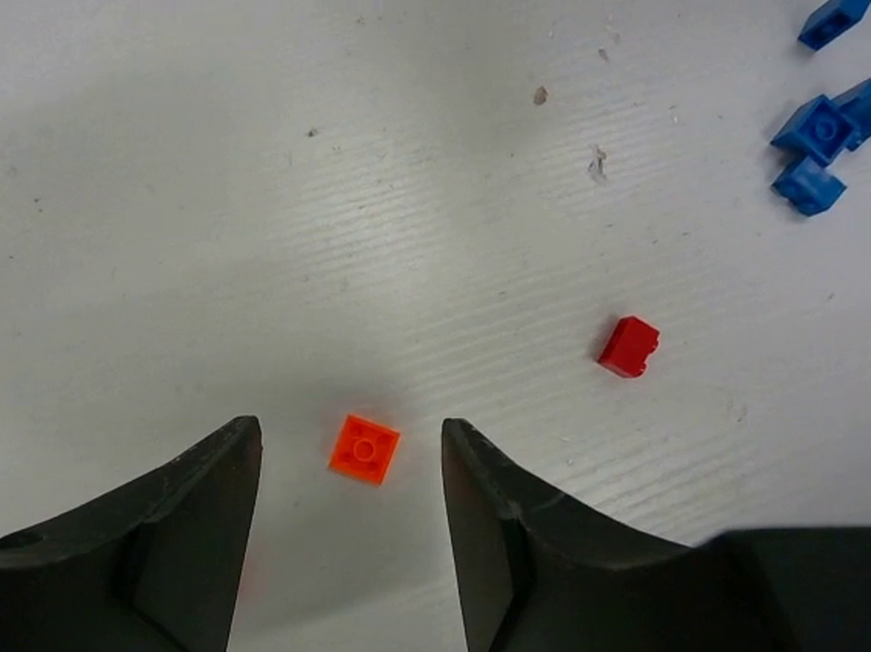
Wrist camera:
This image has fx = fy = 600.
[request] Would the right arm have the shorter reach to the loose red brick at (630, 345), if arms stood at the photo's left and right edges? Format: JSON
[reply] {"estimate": "yes"}
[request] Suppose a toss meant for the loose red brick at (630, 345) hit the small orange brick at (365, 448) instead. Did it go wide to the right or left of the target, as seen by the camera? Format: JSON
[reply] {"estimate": "left"}
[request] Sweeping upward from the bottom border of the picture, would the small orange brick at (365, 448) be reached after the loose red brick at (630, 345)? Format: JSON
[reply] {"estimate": "no"}
